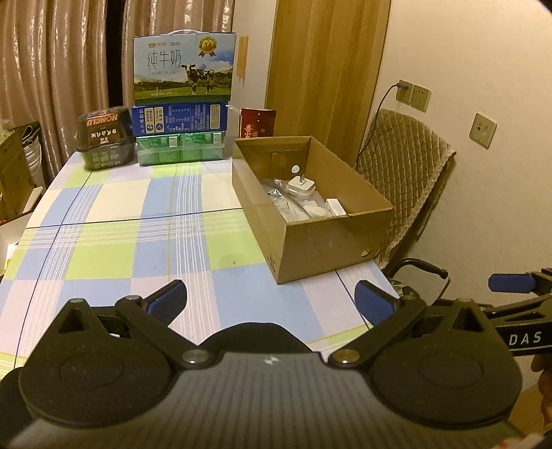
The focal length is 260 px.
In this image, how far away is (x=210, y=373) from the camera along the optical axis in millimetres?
53

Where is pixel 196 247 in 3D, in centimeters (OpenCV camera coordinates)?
(-14.2, 4.8, 46.2)

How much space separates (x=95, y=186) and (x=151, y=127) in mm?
228

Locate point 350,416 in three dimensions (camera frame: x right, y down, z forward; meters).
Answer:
(0.016, 0.040, 0.040)

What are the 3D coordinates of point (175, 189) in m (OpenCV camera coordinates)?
(-0.241, -0.078, 0.605)

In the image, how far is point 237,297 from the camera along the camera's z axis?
387 mm

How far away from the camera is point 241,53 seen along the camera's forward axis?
3.906ft

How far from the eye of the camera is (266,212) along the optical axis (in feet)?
1.310

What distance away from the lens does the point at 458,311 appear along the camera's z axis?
0.239 ft

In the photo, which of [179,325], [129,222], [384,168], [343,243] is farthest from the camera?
[384,168]

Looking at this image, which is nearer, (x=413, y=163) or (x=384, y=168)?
(x=413, y=163)

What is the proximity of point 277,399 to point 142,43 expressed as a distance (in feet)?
2.407

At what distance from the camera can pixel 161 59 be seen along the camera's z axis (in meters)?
0.523

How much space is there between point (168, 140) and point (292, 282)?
522mm

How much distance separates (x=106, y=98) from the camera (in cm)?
121.4

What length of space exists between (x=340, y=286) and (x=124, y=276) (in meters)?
0.369

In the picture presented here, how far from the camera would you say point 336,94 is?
907 mm

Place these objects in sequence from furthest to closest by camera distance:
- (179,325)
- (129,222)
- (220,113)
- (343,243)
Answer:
(220,113) → (129,222) → (343,243) → (179,325)

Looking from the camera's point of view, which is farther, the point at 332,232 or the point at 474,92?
the point at 474,92

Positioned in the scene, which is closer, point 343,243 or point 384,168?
point 343,243

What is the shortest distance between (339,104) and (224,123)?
0.518 meters

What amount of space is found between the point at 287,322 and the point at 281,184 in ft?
1.092

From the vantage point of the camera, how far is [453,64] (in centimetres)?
57.5
